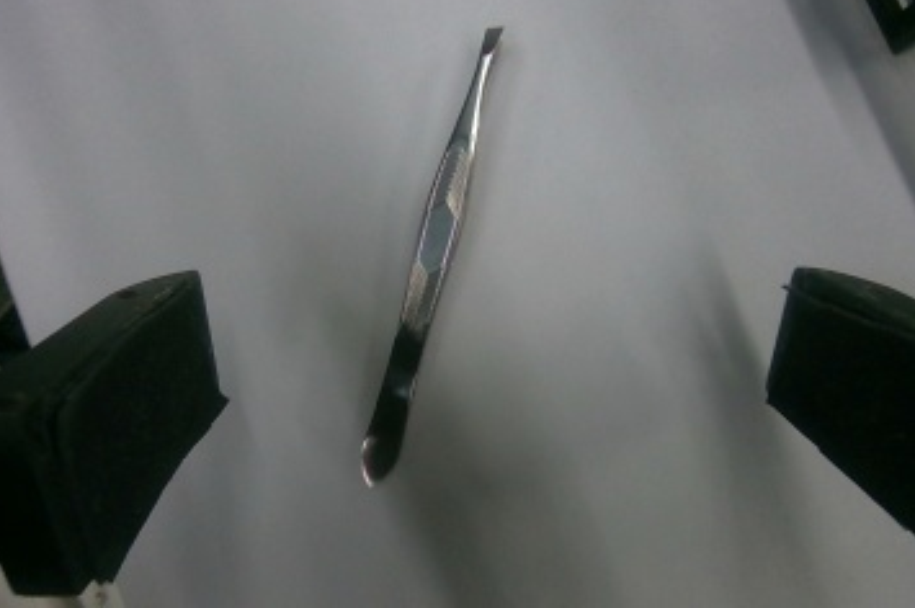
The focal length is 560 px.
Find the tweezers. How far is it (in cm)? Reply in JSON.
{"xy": [444, 209], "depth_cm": 10.9}
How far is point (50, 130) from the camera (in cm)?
11.6
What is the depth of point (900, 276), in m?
0.105
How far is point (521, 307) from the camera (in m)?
0.108
